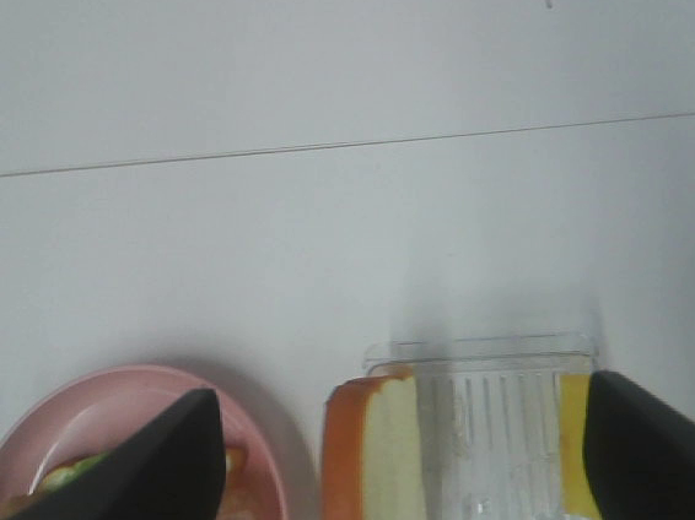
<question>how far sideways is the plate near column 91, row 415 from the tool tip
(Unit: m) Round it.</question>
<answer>Laterally, the plate lies away from the gripper tips by 0.19 metres left.</answer>
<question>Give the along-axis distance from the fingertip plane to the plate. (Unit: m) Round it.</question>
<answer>The gripper's remaining advance to be level with the plate is 0.25 metres.</answer>
